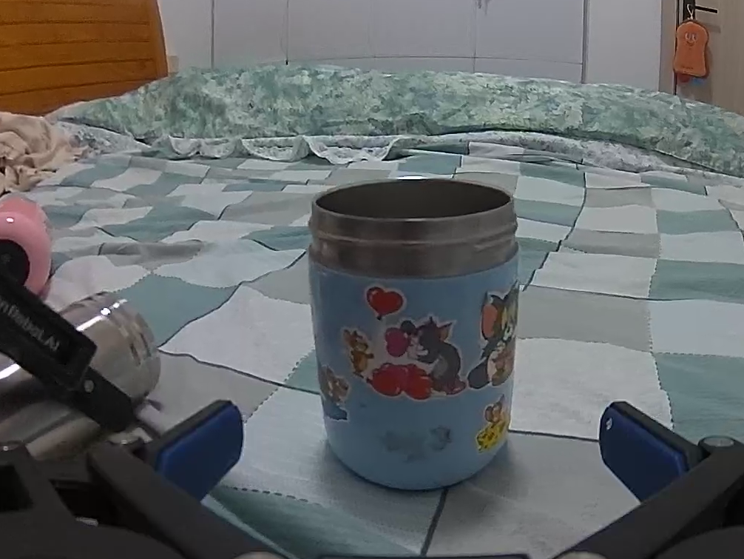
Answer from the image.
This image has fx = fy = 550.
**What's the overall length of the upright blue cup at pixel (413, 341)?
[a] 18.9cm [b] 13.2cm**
[b]

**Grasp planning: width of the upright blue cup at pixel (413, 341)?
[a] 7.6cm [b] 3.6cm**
[a]

